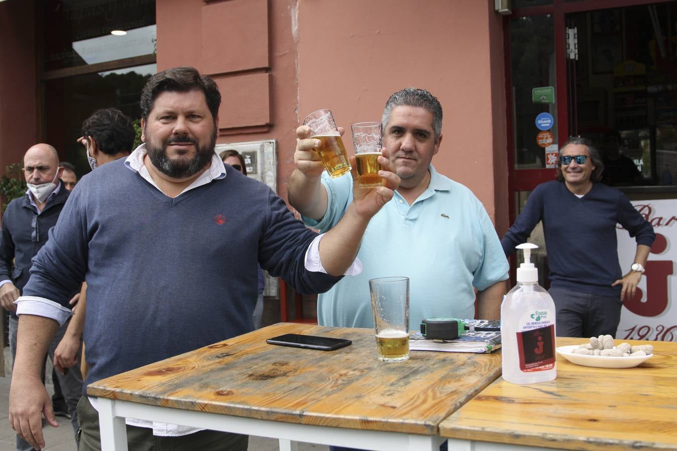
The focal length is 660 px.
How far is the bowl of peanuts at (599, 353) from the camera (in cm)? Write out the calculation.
Opposite edges: (556, 351), (653, 351)
True span ≈ 24.7 cm
Span in pixels = 653 − 556 = 97 px
Depth = focal length × true span ÷ span in pixels = 660 × 24.7 ÷ 97 = 168.1 cm
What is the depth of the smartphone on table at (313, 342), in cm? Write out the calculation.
Opposite edges: (270, 338), (348, 345)
True span ≈ 23.6 cm
Span in pixels = √((348 − 270)² + (345 − 338)²) = 78 px
Depth = focal length × true span ÷ span in pixels = 660 × 23.6 ÷ 78 = 199.7 cm
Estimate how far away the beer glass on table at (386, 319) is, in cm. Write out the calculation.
Opposite edges: (389, 277), (388, 362)
True span ≈ 22.1 cm
Span in pixels = √((389 − 388)² + (362 − 277)²) = 85 px
Depth = focal length × true span ÷ span in pixels = 660 × 22.1 ÷ 85 = 171.6 cm
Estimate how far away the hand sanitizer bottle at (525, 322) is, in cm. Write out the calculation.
Opposite edges: (526, 243), (529, 384)
True span ≈ 32.4 cm
Span in pixels = √((529 − 526)² + (384 − 243)²) = 141 px
Depth = focal length × true span ÷ span in pixels = 660 × 32.4 ÷ 141 = 151.7 cm
